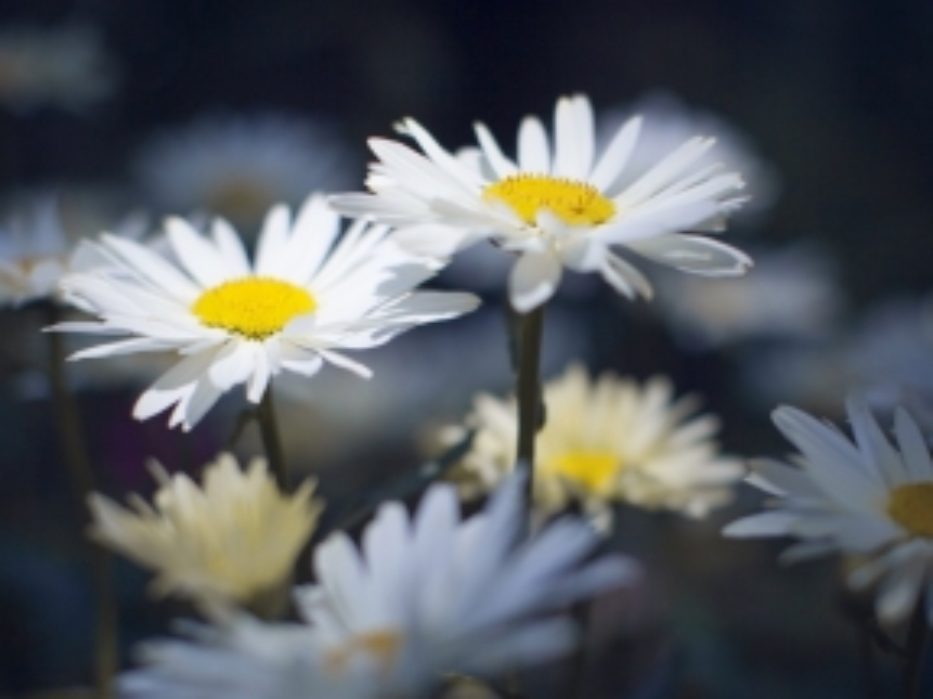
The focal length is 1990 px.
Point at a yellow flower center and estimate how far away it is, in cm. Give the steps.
Pixel: (554, 199)
Opposite edges: (486, 190), (612, 209)
Apparent size = √((612 - 486)² + (209 - 190)²) = 127 px
Real size ≈ 2.0 cm
Depth = focal length × real size / apparent size = 1990 × 2.0 / 127 = 31.3 cm
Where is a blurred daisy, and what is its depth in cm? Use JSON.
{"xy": [375, 625], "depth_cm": 26.4}
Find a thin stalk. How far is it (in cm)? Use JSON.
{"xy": [99, 596], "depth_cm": 36.4}
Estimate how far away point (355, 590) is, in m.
0.269
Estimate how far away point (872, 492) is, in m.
0.295
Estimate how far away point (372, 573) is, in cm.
26.8
